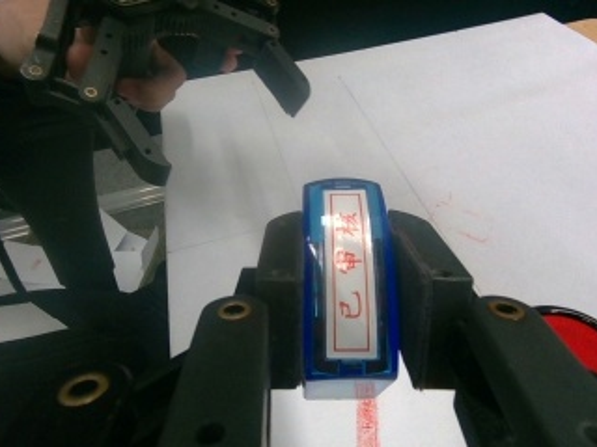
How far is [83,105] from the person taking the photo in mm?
174

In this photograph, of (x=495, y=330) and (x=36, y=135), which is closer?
(x=495, y=330)

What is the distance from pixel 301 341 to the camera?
7.7 centimetres

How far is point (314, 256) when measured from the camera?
84 mm

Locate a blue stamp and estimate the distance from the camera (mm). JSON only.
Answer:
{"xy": [349, 280], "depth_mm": 81}

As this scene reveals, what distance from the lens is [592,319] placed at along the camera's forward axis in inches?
8.85

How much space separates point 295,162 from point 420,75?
19.0 centimetres

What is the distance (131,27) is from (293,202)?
0.558 ft

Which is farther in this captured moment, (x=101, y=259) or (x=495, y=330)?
(x=101, y=259)

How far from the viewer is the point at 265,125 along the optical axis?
40.4 centimetres

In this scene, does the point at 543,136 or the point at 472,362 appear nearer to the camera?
the point at 472,362

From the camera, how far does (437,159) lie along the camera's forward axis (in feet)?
1.141

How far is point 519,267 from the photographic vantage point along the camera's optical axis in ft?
0.883

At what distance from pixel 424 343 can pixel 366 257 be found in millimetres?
20

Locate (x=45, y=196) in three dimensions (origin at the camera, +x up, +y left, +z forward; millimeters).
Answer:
(26, 239, 388)

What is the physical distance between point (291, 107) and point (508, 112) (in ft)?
0.830

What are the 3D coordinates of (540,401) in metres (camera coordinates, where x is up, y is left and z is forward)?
(-0.022, -0.030, 0.050)

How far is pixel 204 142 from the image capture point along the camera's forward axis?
1.294ft
